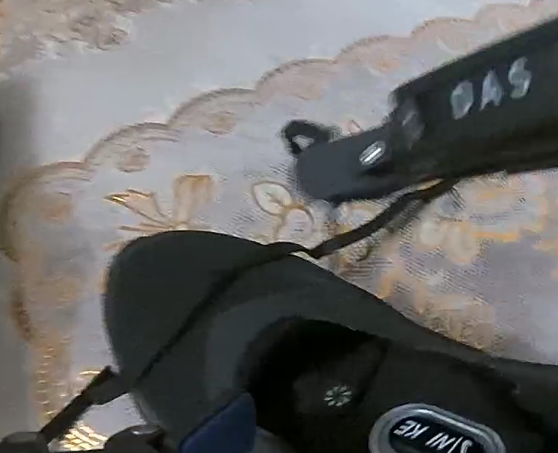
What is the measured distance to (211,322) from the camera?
20.2 cm

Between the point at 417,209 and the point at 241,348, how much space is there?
0.486 feet

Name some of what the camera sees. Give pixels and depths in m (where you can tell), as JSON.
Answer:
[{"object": "oval insole label", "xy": [438, 447], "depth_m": 0.159}, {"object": "table", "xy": [251, 55], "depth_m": 0.373}, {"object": "lace", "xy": [378, 227]}]

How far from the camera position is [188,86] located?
0.36 metres

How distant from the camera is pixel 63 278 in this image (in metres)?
0.29

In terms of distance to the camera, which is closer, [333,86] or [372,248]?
[372,248]

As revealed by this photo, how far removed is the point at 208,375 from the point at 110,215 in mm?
150

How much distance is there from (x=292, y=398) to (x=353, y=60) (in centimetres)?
25.0

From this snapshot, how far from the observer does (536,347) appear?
249 millimetres

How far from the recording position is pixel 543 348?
0.816 feet

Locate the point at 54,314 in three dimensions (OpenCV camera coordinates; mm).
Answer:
(-123, 44, 281)

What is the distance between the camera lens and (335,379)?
0.19m

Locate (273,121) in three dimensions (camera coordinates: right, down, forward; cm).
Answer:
(-0.5, -6.4, 33.8)

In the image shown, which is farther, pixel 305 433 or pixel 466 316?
pixel 466 316

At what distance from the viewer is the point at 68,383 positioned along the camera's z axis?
0.26 m

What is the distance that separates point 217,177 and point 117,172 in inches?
2.51

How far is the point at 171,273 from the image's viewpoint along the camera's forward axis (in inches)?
8.54

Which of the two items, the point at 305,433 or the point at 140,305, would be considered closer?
the point at 305,433
